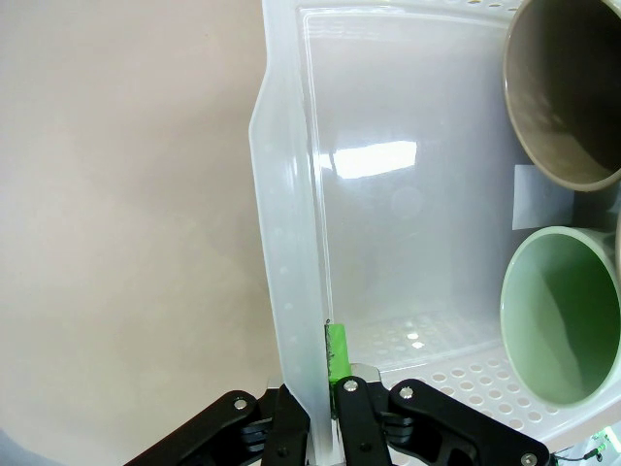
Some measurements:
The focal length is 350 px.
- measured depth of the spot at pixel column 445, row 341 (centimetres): 19.6
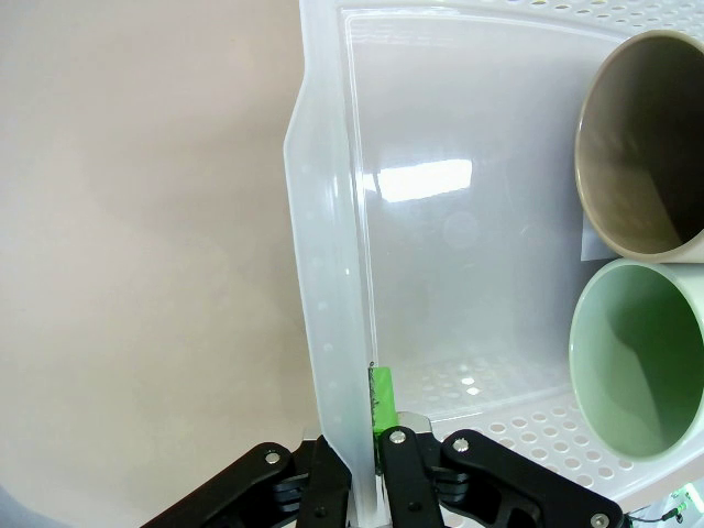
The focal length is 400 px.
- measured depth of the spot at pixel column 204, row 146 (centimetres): 17.0
